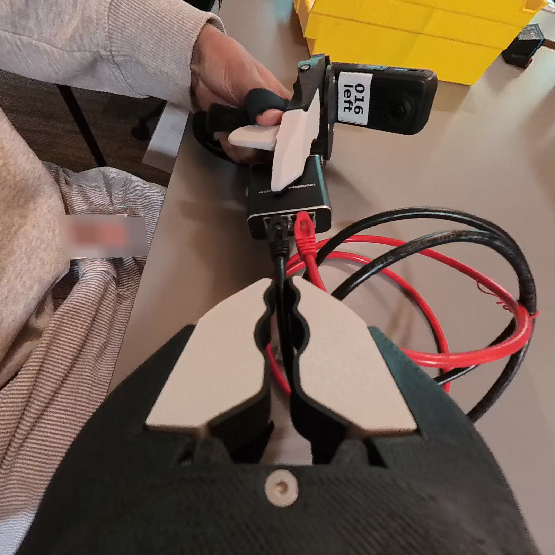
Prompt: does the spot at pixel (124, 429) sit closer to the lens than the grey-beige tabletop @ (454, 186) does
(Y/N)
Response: Y

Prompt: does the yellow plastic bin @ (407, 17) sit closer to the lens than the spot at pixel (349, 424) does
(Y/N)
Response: N

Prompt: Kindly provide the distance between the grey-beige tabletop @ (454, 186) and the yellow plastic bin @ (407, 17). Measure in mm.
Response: I get 218 millimeters.

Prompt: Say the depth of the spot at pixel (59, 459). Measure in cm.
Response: The depth is 22.0 centimeters.

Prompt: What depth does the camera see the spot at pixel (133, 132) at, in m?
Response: The depth is 1.240 meters.

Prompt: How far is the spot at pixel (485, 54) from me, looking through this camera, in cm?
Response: The depth is 40.6 centimeters.

